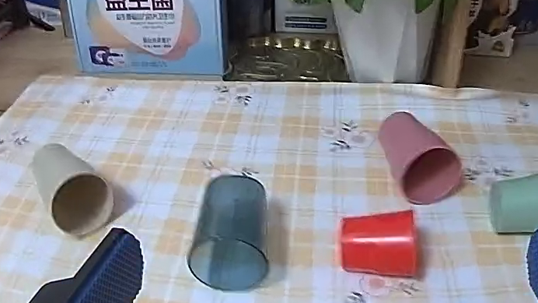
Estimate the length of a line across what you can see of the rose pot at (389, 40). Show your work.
True size ≈ 13.6 cm
Edges: (340, 36), (432, 37)
Size in pixels = sqrt((432 - 340)^2 + (37 - 36)^2) = 92 px
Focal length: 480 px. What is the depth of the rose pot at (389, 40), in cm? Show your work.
Distance from the camera = focal length * true size / size in pixels = 480 * 13.6 / 92 = 71.0 cm
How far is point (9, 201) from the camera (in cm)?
44.9
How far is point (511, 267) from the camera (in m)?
0.423
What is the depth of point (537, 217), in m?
0.437
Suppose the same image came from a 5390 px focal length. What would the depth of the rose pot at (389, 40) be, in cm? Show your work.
Distance from the camera = focal length * true size / size in pixels = 5390 * 13.6 / 92 = 796.8 cm
